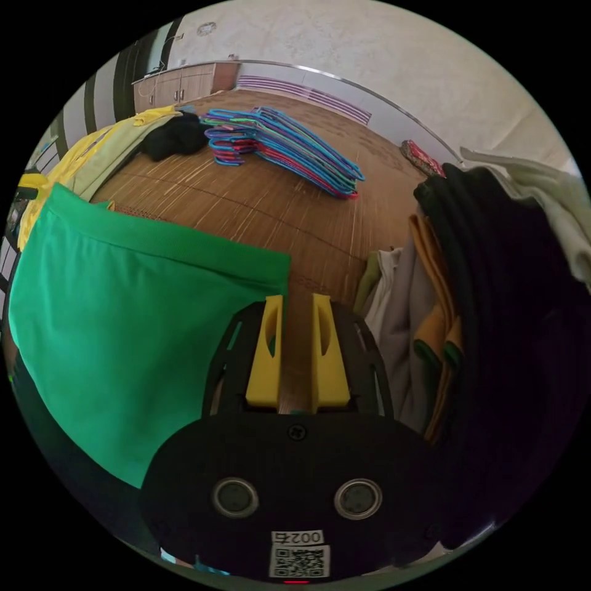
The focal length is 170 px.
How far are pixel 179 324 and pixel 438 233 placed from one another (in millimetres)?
283

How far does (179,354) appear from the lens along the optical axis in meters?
0.155

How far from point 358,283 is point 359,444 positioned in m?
0.286

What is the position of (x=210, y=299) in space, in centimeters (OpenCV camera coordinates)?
(-10.3, 0.0, 18.9)

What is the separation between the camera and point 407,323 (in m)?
0.176

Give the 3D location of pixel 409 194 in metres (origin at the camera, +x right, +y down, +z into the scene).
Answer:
(0.506, -0.474, 0.606)

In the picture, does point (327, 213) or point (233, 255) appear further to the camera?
point (327, 213)

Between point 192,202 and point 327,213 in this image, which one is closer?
point 192,202

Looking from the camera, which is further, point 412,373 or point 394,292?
point 394,292

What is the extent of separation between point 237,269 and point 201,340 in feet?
0.318

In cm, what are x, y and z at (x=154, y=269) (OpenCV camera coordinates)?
(-18.3, -3.7, 17.5)

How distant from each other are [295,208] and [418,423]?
37.3 centimetres

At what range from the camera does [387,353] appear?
0.175 meters

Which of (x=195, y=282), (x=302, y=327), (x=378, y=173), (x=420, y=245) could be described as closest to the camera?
(x=420, y=245)

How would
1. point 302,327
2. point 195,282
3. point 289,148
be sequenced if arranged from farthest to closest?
1. point 289,148
2. point 302,327
3. point 195,282

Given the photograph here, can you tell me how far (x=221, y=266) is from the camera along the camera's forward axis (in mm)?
206

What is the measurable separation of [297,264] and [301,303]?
6.5cm

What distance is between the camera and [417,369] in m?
0.119

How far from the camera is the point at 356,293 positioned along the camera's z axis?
0.291 meters

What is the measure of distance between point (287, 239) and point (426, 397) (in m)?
0.284

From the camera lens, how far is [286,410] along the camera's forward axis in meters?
0.195

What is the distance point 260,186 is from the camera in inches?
12.46

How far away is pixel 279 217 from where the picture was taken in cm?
29.8
